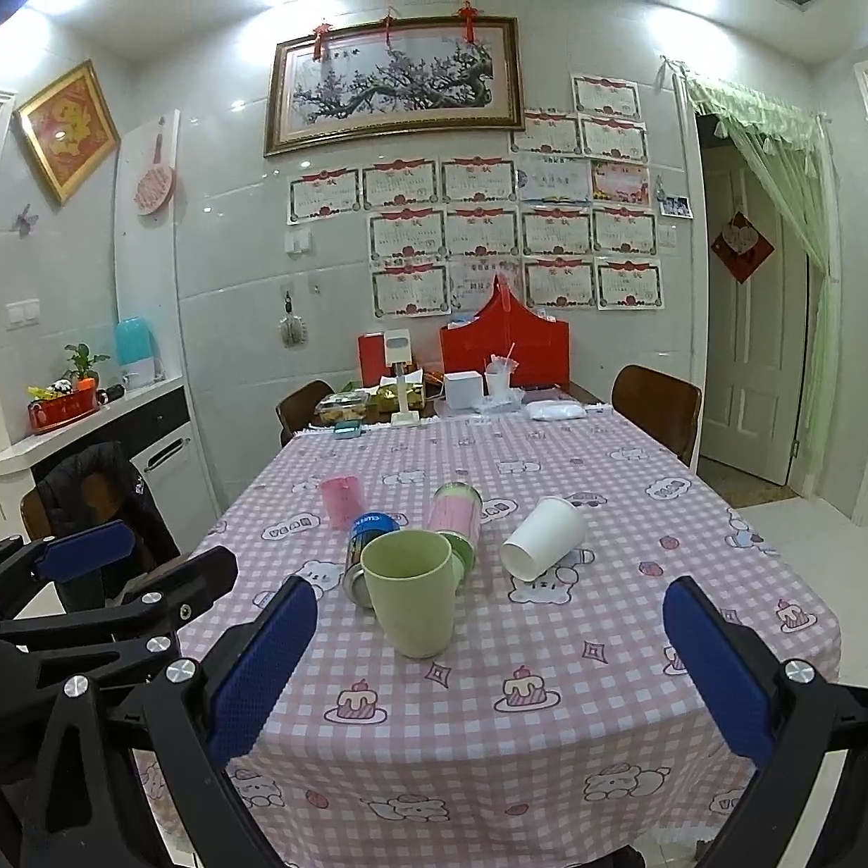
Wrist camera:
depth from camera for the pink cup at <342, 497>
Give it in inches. 23 in
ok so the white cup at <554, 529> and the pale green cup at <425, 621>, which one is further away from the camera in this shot the white cup
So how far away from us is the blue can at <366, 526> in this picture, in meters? 0.49 m
